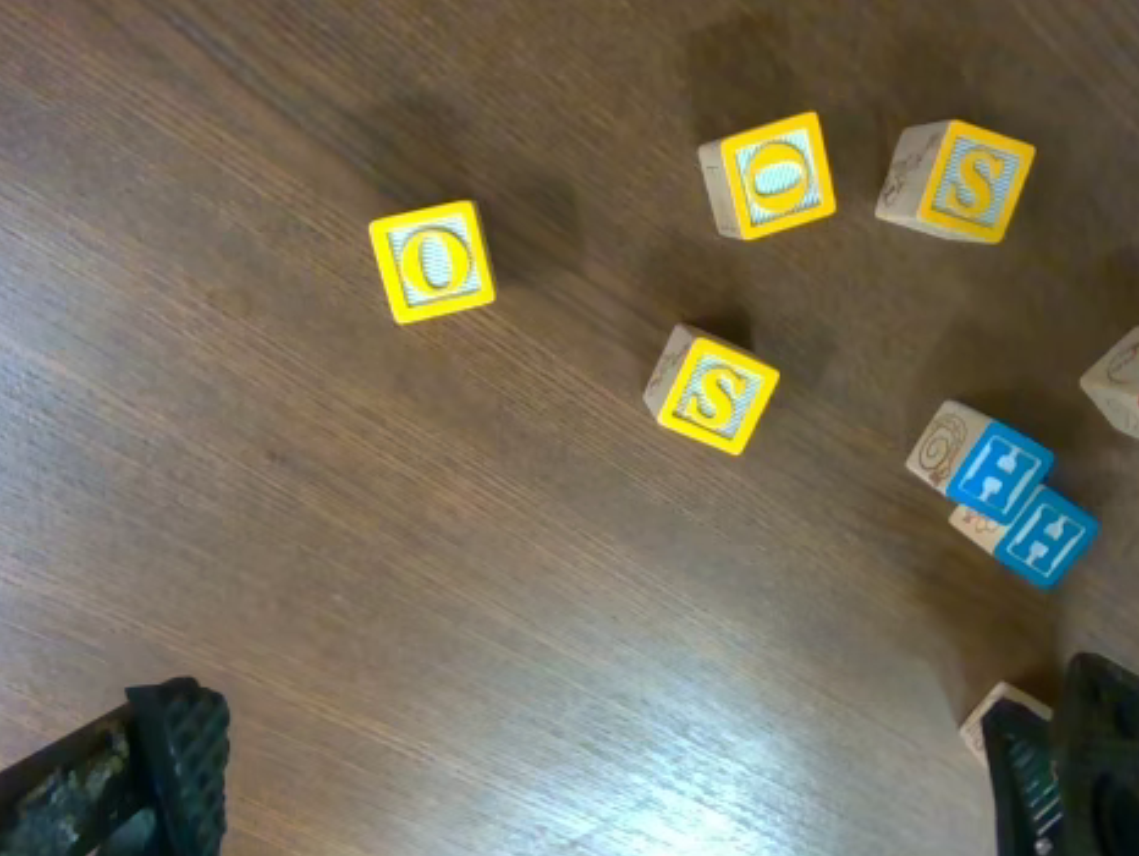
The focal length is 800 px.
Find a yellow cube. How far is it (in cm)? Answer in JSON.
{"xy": [431, 253], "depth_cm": 22.9}
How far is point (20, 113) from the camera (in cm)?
23.4
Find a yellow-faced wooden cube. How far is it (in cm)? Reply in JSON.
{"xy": [714, 385], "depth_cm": 25.0}
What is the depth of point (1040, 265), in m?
0.284
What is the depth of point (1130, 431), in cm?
29.6
